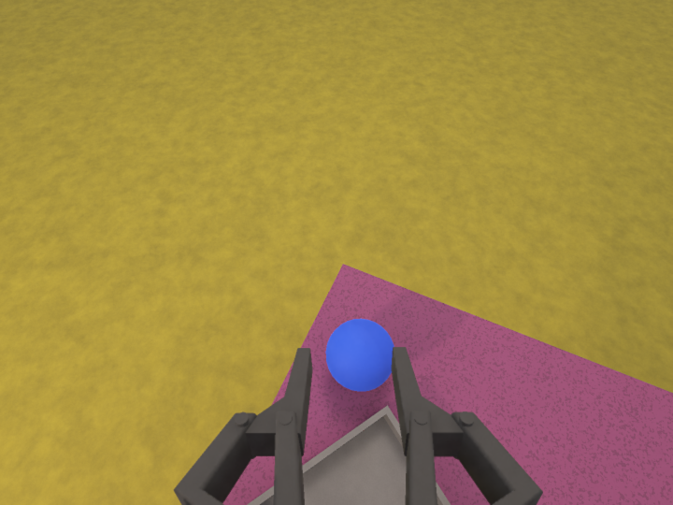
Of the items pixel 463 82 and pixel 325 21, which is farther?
pixel 325 21

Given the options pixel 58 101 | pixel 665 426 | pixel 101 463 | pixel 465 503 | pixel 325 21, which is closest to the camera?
pixel 465 503

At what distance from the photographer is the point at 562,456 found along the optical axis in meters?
0.30

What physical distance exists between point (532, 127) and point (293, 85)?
1.20m

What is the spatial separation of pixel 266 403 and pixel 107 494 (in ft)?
1.40

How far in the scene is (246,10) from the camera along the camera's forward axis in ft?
7.17

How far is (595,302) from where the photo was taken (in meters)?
1.11

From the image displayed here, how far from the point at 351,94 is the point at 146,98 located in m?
1.04

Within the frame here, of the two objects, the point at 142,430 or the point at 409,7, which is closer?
the point at 142,430

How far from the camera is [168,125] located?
1.57 metres

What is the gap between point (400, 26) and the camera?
2089mm

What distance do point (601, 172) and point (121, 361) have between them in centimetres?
194.9

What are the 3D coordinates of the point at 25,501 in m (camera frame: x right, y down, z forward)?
(-0.762, 0.611, 0.815)

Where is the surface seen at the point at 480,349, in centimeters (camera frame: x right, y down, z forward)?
(15.5, 10.4, 35.7)

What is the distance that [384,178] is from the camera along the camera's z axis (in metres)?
1.40

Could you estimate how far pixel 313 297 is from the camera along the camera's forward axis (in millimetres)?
1107

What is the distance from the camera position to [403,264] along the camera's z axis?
117.8cm
